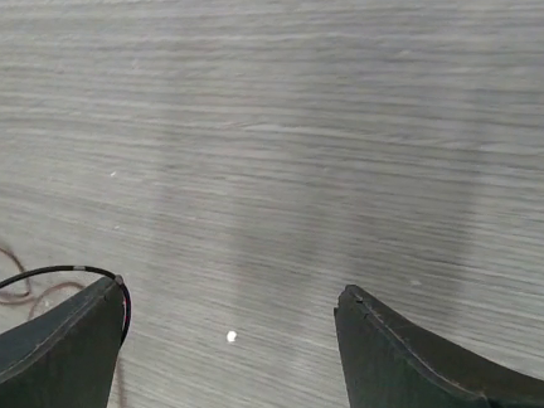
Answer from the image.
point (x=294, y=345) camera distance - 20.1 centimeters.
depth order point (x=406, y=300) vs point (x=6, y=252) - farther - Point (x=6, y=252).
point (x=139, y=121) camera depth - 22.7 centimeters.
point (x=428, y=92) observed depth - 17.7 centimeters.
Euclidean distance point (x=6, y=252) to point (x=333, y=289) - 18.9 centimeters.
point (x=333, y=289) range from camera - 19.4 centimeters.
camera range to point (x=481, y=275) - 17.3 centimeters.
